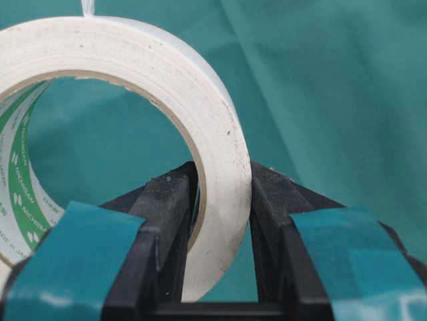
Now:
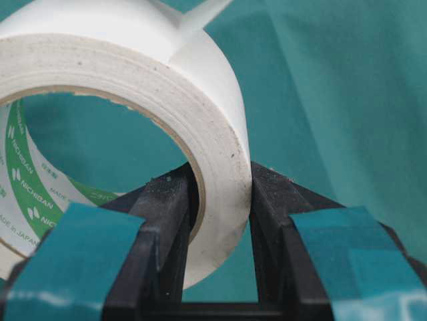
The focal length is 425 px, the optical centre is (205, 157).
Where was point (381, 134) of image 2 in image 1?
[354, 149]
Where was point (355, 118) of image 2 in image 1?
[329, 135]
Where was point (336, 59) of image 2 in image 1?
[306, 81]
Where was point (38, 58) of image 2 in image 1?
moved
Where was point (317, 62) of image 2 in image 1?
[289, 85]
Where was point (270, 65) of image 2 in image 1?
[245, 92]
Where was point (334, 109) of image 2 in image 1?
[308, 128]
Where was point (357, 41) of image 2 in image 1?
[325, 63]
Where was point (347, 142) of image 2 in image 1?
[323, 159]
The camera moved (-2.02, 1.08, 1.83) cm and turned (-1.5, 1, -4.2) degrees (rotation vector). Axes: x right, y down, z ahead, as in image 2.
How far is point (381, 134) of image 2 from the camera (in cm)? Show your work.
In image 1: (354, 149)
Lens distortion: small
With the camera's turn undone = (354, 149) rotated by (1.5, -1, 4.2) degrees = (346, 149)
Shift in x = 346 − 381 = -35 px
Pixels from centre = 346 − 205 = 141 px
Depth = (focal length × move right − pixels from centre × move ahead) / shift = (425 × (-2.02) − 141 × 1.83) / (-35) = (-858.5 − 258.03) / (-35) = -1116.53 / (-35) = 31.9 cm
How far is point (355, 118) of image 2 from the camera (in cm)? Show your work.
In image 1: (329, 135)
Lens distortion: small
With the camera's turn undone = (329, 135) rotated by (1.5, -1, 4.2) degrees = (323, 133)
Shift in x = 323 − 355 = -32 px
Pixels from centre = 323 − 205 = 118 px
Depth = (focal length × move right − pixels from centre × move ahead) / shift = (425 × (-2.02) − 118 × 1.83) / (-32) = (-858.5 − 215.94) / (-32) = -1074.44 / (-32) = 33.6 cm
